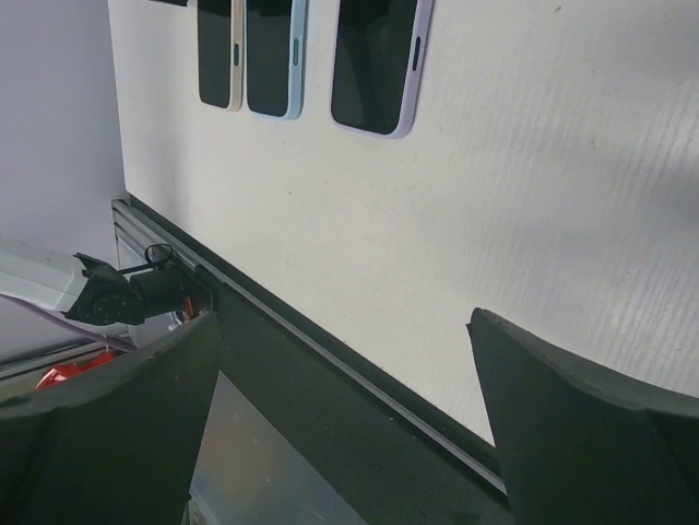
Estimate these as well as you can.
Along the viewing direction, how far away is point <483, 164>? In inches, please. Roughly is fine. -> 10 in
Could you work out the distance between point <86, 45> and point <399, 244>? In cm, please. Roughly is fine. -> 70 cm
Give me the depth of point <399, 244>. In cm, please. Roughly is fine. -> 31 cm
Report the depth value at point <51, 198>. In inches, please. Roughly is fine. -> 29 in
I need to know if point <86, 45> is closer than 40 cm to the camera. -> no
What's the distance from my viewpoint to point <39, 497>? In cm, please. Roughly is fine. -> 6 cm
